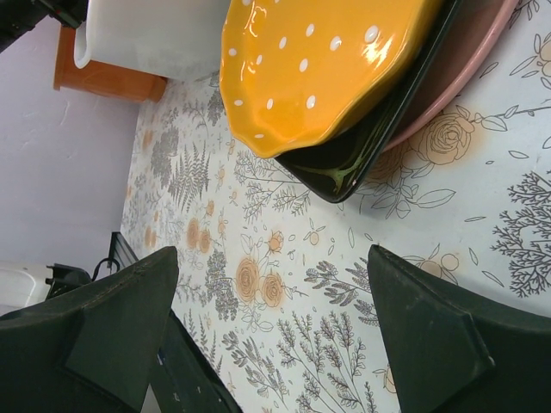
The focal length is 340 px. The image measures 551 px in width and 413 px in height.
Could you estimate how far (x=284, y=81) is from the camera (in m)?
0.226

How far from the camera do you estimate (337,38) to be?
7.39 inches

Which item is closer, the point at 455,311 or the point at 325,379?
the point at 455,311

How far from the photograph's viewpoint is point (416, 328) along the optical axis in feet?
0.317

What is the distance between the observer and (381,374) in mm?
183

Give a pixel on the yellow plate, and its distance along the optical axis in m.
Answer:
(327, 69), 0.191 m

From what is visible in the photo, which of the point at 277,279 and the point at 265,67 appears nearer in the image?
the point at 265,67

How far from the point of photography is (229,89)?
0.266 meters

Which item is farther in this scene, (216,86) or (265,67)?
(216,86)

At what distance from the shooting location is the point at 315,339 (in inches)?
8.97

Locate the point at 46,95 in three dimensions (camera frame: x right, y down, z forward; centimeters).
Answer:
(-49.4, -24.8, 71.9)

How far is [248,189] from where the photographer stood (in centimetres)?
32.5

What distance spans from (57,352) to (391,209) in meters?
0.166

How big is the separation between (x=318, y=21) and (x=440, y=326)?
18.7 centimetres

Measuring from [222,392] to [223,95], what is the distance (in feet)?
0.900

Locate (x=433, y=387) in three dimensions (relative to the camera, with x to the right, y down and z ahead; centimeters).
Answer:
(4.1, 4.6, 8.6)

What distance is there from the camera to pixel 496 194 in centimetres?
14.6

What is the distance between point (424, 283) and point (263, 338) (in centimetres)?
20.5
